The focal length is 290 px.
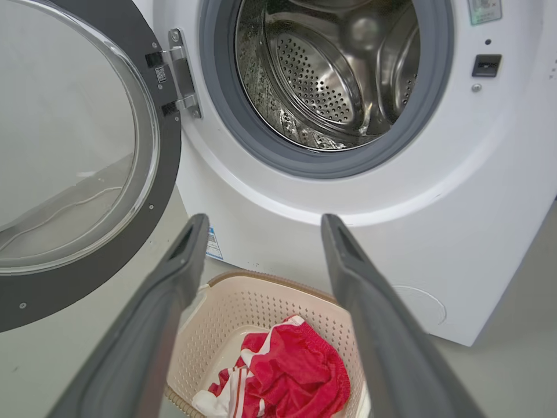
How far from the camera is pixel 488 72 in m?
0.298

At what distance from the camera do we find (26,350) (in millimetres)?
603

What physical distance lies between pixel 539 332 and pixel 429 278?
0.968ft

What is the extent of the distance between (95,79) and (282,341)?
475mm

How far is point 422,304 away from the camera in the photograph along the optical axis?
503 mm

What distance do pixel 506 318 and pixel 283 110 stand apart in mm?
672

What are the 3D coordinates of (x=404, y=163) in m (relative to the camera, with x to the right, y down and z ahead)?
(0.166, -0.061, 0.394)

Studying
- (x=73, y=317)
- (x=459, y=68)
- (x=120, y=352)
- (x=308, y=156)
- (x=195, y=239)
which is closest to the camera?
(x=120, y=352)

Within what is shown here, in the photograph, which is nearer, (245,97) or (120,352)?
(120,352)

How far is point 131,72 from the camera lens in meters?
0.389

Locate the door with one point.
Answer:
[6, 307]

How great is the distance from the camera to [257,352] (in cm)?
47.7

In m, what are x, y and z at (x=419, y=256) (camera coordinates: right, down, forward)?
(0.211, 0.072, 0.446)

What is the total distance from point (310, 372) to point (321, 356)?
4.4 centimetres

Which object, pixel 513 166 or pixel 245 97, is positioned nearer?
pixel 513 166

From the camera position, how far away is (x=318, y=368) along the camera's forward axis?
0.460 meters

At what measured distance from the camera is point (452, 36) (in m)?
0.296

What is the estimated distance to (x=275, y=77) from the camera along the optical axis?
0.782 meters
